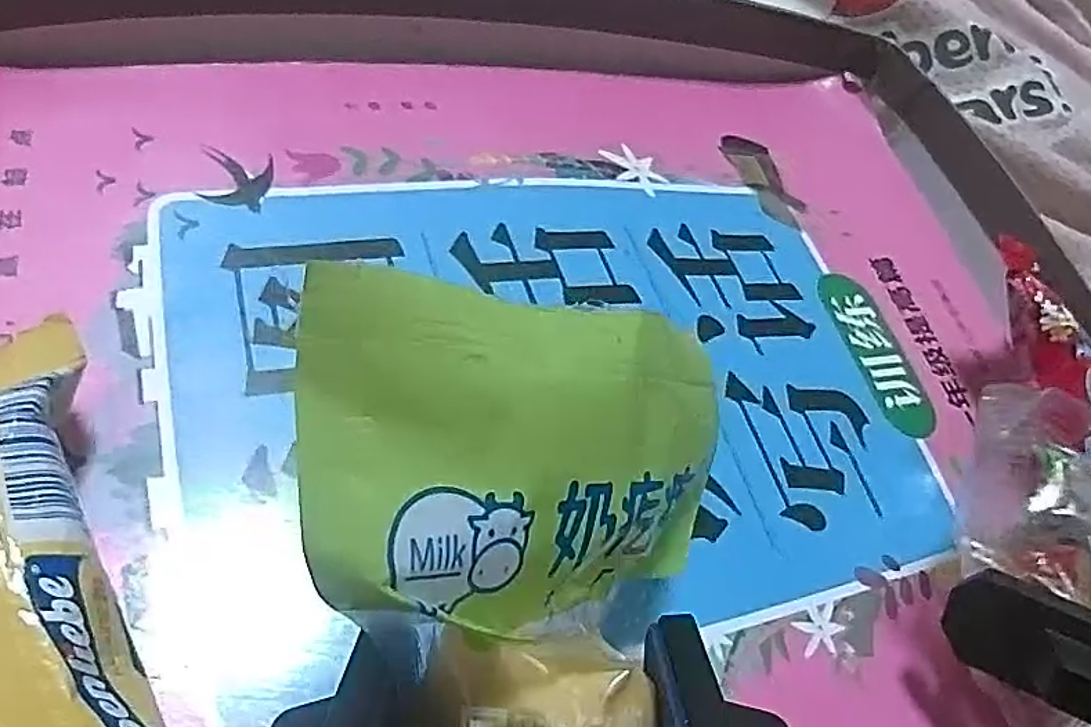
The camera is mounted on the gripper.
What would the coordinates of the green packet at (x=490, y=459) be in the camera's reference frame (x right, y down, z forward), in m?
Answer:
-0.005, 0.004, 0.087
